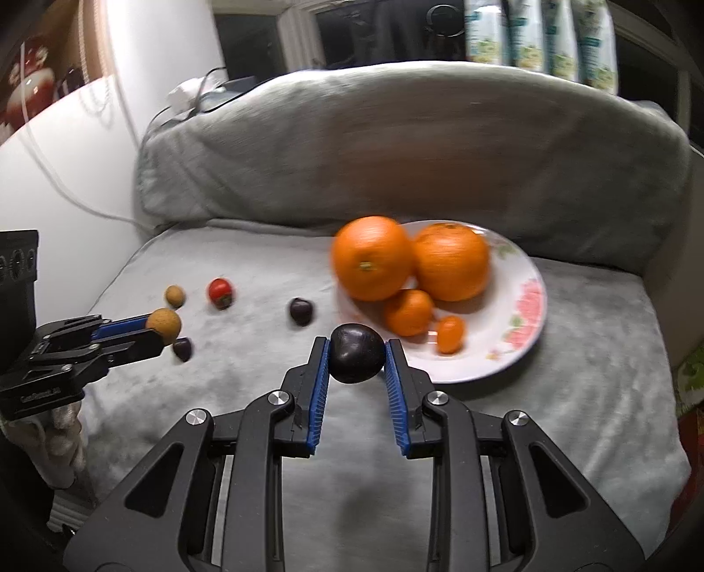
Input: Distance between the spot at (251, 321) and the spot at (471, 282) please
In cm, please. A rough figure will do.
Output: About 21 centimeters apart.
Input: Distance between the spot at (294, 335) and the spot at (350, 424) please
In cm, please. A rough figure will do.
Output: About 10 centimeters apart.
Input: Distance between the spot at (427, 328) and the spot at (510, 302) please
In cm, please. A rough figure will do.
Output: About 8 centimeters apart.
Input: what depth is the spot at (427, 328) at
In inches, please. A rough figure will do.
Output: 8 inches.
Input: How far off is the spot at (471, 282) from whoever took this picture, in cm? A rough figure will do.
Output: Roughly 20 centimeters from the viewpoint.
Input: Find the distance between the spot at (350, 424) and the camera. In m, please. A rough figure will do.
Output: 0.17 meters.
